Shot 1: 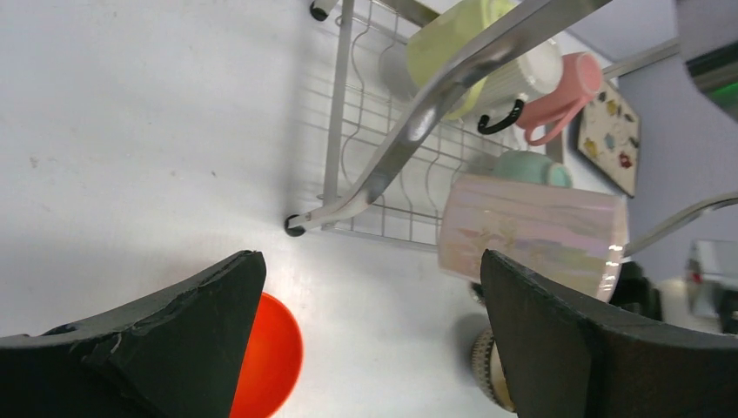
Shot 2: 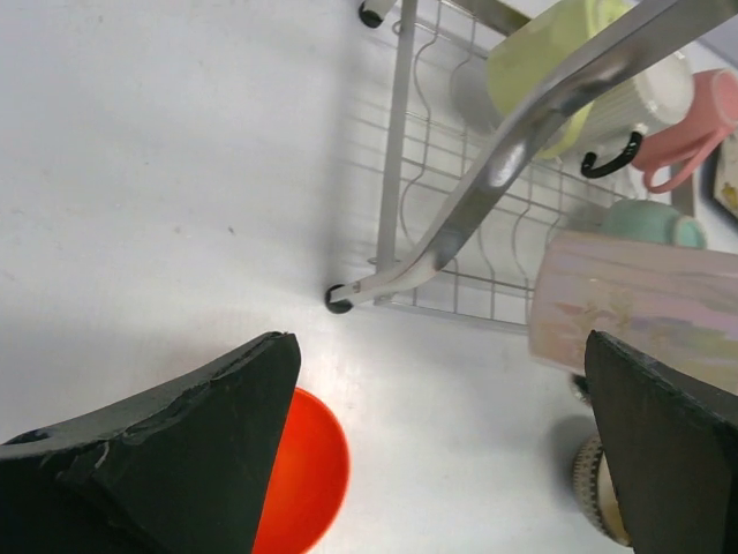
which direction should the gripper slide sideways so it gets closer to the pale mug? Right.
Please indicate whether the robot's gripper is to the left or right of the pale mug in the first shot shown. Left.
